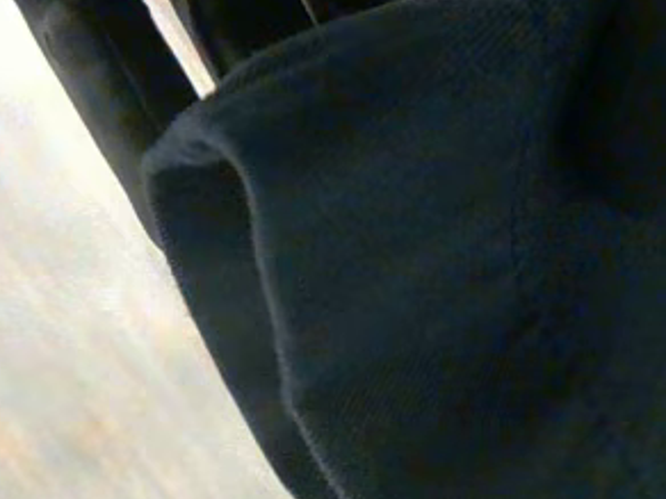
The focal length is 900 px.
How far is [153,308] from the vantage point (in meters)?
0.74

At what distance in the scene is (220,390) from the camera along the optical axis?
74.1 centimetres

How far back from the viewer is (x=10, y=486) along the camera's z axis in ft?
2.33

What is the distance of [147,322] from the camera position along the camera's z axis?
2.436 feet

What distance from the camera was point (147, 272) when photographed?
74.9 centimetres

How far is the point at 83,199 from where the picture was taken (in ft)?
2.47

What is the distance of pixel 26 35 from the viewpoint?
0.77m
